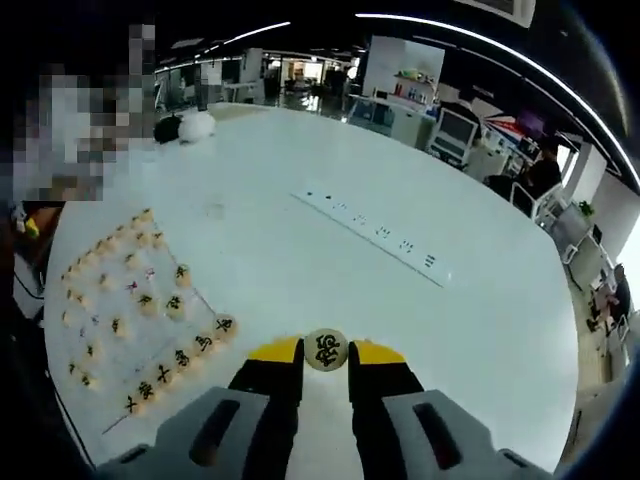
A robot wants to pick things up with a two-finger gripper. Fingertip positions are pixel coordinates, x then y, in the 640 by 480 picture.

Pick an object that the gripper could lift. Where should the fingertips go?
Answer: [[168, 297], [189, 319]]

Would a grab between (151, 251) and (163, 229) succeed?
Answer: Yes

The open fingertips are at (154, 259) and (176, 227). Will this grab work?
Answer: No

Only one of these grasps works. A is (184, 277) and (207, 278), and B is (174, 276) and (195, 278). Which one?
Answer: B

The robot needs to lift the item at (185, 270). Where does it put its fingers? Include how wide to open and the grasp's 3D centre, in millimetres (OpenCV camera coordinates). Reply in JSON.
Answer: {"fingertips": [[171, 276], [198, 277]], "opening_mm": 40, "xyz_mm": [-170, 44, 212]}

